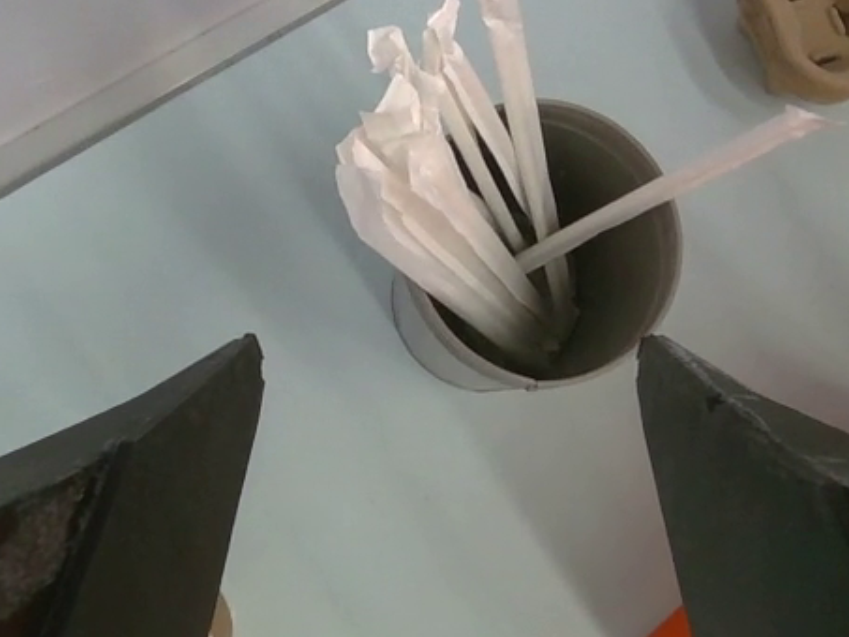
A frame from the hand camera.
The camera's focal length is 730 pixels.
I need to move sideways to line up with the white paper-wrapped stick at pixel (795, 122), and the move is 10 cm to the right.
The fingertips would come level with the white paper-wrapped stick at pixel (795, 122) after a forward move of 9 cm.
